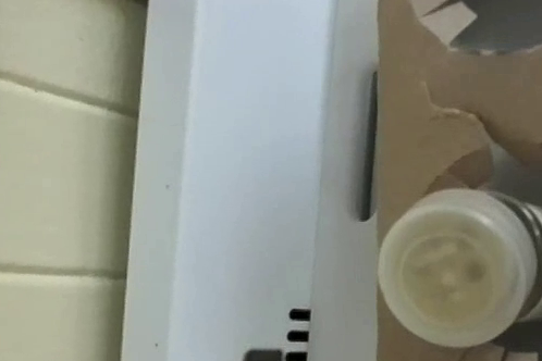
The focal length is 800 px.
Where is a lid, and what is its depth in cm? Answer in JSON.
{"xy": [456, 260], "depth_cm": 23.2}
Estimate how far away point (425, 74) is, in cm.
27.8
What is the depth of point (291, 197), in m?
0.40
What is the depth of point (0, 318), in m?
0.35
